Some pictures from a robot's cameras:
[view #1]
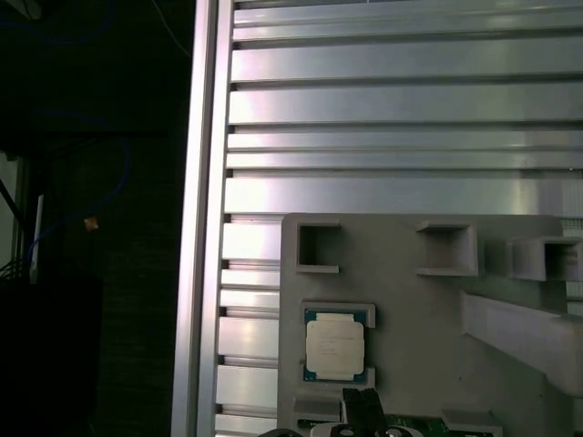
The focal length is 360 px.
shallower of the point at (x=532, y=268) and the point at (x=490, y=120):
The point at (x=532, y=268).
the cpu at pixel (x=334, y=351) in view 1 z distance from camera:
27 cm.
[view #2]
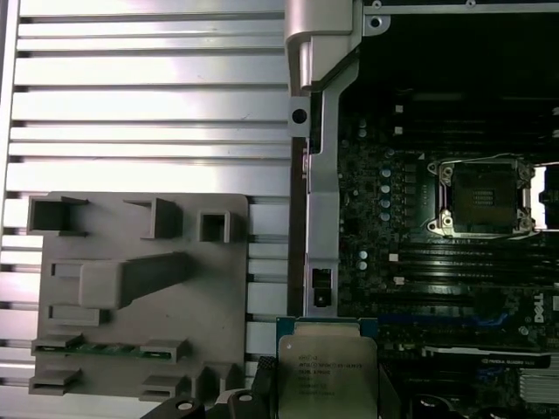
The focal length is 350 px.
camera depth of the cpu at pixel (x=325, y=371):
13 cm.
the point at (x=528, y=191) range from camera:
31 cm.
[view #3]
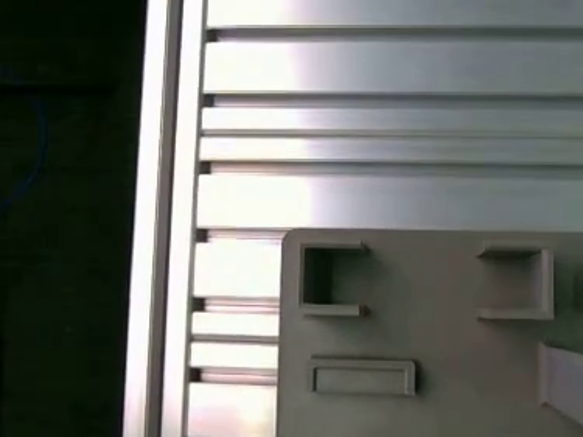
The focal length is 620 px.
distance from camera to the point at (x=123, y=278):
119 cm.
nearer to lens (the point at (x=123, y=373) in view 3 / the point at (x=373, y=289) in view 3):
The point at (x=373, y=289) in view 3.
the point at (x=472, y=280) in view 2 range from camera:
31 cm.
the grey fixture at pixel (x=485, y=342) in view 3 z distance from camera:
32 cm.
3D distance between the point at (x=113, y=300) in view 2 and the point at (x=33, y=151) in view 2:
27 cm.
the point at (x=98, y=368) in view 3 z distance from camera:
118 cm.
